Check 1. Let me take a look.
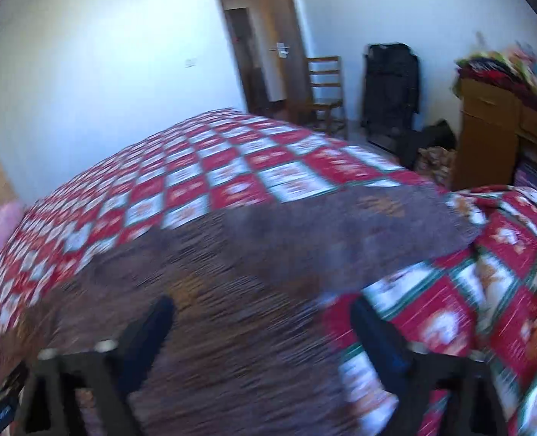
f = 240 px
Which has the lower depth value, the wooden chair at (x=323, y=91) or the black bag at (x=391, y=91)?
the black bag

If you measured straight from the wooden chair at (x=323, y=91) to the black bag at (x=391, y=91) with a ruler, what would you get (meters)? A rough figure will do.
0.7 meters

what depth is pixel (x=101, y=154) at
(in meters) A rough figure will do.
1.8 meters

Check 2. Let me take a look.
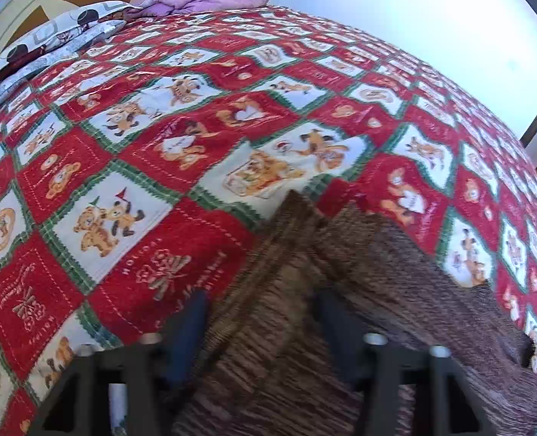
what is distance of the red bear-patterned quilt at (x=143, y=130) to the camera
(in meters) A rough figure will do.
0.2 meters

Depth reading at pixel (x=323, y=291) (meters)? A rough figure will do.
0.1 meters

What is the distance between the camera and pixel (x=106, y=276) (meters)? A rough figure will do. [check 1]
0.3 meters

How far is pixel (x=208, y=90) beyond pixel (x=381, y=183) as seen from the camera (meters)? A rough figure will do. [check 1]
1.7 meters

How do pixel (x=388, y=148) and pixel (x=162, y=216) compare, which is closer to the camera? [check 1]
pixel (x=162, y=216)

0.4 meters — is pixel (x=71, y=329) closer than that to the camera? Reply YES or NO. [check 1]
YES

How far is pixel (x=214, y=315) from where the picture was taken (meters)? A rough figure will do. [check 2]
0.1 meters

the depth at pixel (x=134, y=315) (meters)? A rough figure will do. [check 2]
0.1 meters

